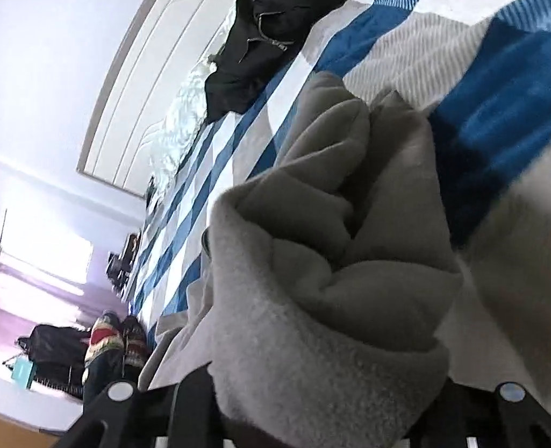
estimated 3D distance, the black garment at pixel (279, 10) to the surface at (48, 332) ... 3.07 meters
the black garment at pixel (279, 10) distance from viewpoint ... 0.54 meters
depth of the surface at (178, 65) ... 1.61 meters
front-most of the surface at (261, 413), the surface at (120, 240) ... The surface at (261, 413)
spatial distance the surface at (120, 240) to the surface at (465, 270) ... 2.58 meters
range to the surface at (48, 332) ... 2.33 meters
